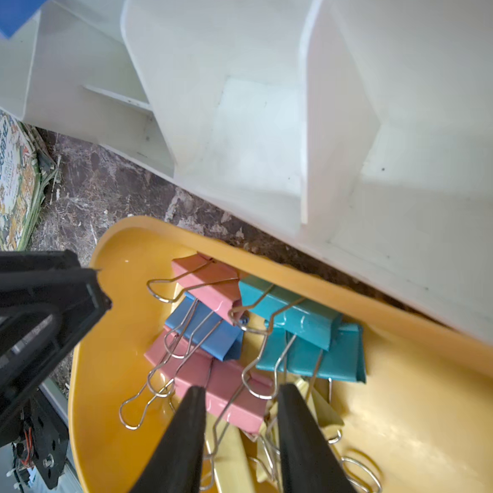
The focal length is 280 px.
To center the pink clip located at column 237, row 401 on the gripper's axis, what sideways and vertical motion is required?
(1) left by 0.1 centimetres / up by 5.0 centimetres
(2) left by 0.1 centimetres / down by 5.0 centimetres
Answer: 2
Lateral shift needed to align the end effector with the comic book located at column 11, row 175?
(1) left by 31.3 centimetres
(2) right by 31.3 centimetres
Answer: 1
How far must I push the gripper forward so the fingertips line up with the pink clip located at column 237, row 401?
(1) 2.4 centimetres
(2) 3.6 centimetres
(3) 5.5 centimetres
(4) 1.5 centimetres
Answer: 2
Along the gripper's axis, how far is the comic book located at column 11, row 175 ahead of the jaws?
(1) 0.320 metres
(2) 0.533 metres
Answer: 1
